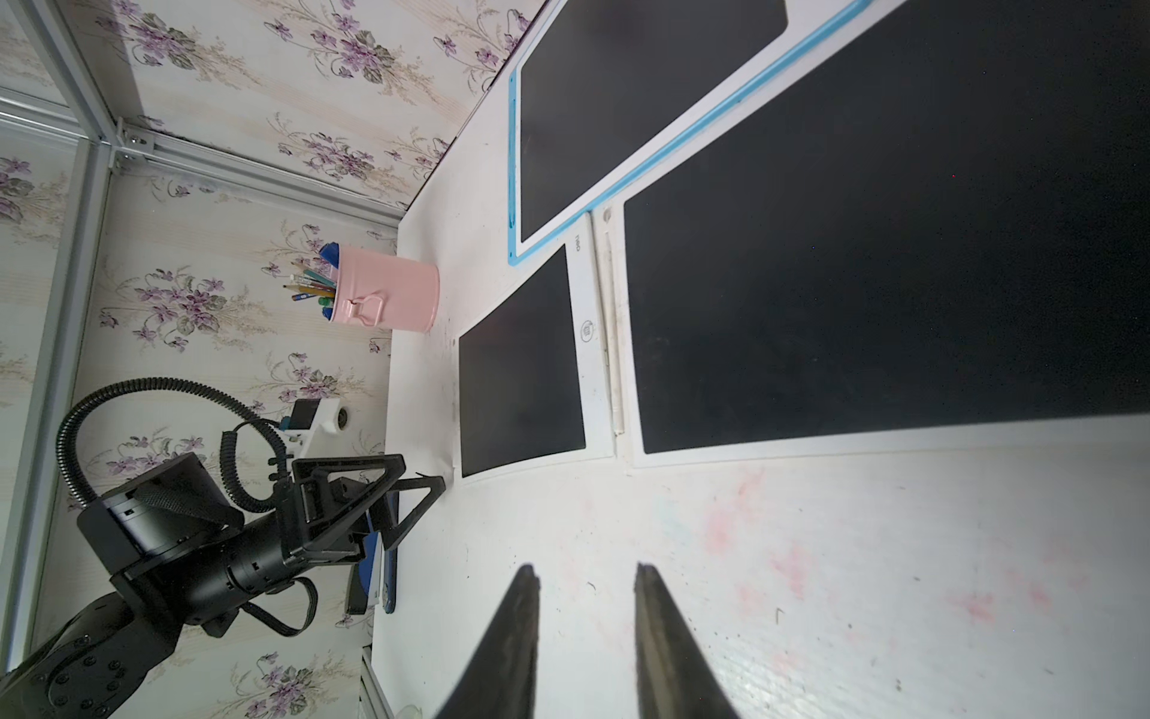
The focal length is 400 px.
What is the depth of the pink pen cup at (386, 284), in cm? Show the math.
True size ≈ 8.3 cm
Edge pixels: (381, 326), (391, 256)
Apparent size = √((391 - 381)² + (326 - 256)²) = 71 px
Depth = focal length × true size / apparent size = 400 × 8.3 / 71 = 46.8 cm
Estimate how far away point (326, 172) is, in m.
0.674
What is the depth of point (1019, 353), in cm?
11.2
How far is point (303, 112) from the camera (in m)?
0.556
